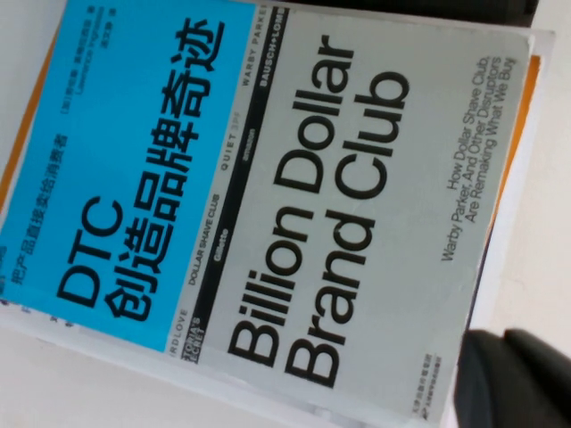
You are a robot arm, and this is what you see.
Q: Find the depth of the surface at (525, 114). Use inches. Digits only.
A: 9.6
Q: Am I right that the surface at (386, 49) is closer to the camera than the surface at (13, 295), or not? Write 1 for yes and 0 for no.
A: 1
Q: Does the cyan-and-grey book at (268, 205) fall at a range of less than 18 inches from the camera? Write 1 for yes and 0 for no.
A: 1
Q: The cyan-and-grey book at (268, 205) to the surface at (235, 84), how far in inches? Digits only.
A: 2.5
